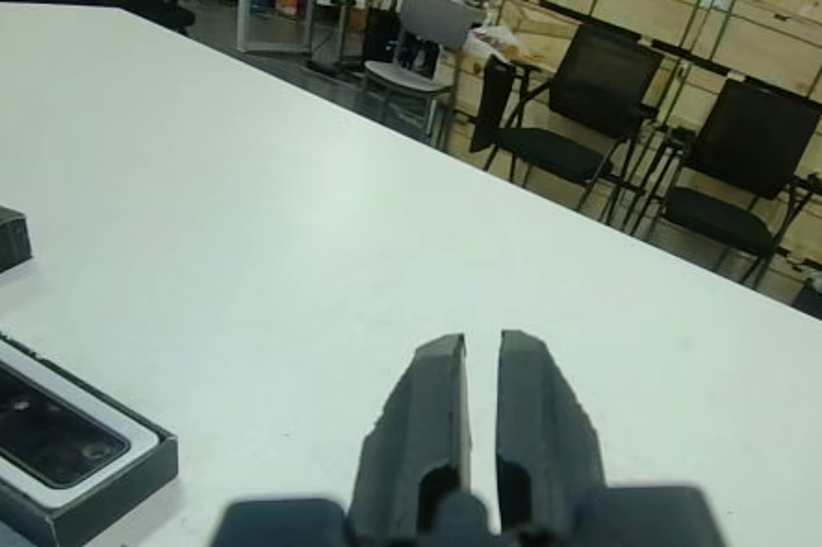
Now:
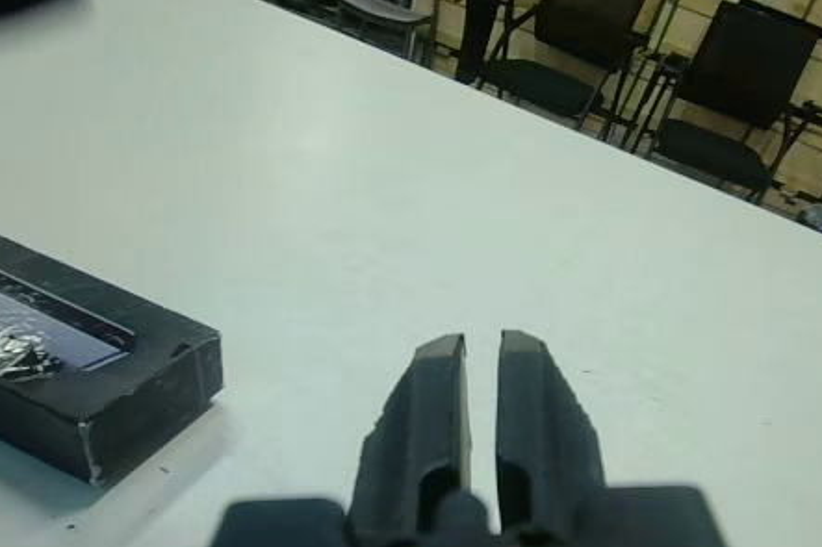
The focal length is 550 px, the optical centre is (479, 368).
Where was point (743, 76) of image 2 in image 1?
[748, 149]
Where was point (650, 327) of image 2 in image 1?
[619, 407]
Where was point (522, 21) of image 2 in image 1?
[536, 93]
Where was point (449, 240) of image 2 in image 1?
[431, 316]
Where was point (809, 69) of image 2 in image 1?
[814, 144]
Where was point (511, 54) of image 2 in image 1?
[525, 123]
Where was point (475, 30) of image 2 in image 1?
[492, 100]
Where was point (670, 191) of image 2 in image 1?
[656, 269]
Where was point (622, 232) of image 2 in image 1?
[603, 310]
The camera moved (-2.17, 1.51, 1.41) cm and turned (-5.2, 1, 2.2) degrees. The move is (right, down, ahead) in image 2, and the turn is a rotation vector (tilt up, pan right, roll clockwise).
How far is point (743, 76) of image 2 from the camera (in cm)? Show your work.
Same point in image 1: (748, 149)
Lens distortion: small
Corrected for the turn = (748, 149) rotated by (5.2, -1, -2.2) degrees = (737, 80)
Parallax in x = 737 − 743 = -6 px, too small to triangulate
Depth by eye ≈ 259.8 cm
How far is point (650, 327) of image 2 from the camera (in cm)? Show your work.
Same point in image 1: (619, 407)
Lens distortion: small
Corrected for the turn = (619, 407) rotated by (5.2, -1, -2.2) degrees = (609, 352)
Parallax in x = 609 − 650 = -41 px
Pixels from centre = 609 − 479 = 130 px
Depth = (focal length × move right − pixels from centre × move ahead) ÷ parallax = (550 × (-2.17) − 130 × 1.41) ÷ (-41) = (-1193.5 − 183.3) ÷ (-41) = -1376.8 ÷ (-41) = 33.6 cm
